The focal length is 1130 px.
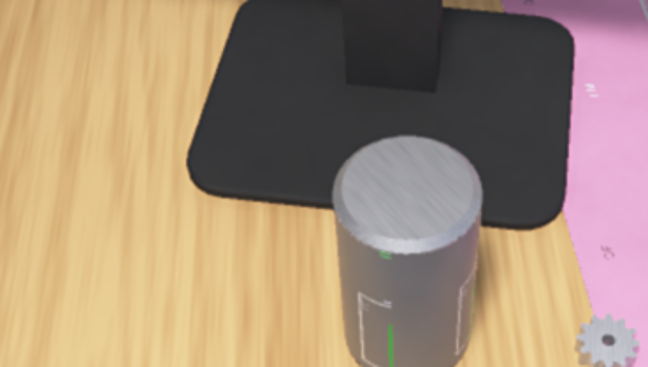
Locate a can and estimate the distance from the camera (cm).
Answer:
(408, 257), 47.8 cm

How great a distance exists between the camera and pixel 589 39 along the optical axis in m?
0.715

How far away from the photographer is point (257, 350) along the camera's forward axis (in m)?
0.588

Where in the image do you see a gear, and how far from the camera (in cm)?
(606, 346), 56.0 cm

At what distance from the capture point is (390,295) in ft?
1.652

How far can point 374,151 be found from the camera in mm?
507

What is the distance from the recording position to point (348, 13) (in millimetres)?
641

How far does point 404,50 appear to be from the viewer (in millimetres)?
655

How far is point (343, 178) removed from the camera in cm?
49.8
